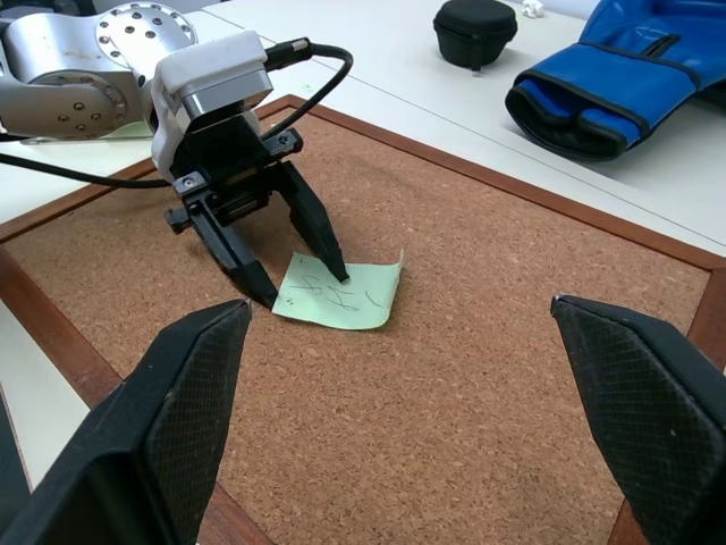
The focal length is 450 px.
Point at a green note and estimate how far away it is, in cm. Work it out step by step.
Location: (342, 291)
Endpoints: (278, 290), (396, 290)
Span in the image = 396 − 278 = 118 px
True span ≈ 6.6 cm
Distance = focal length × true span / span in the image = 450 × 6.6 / 118 = 25.2 cm
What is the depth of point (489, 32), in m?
0.496
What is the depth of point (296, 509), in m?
0.171
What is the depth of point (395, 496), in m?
0.173
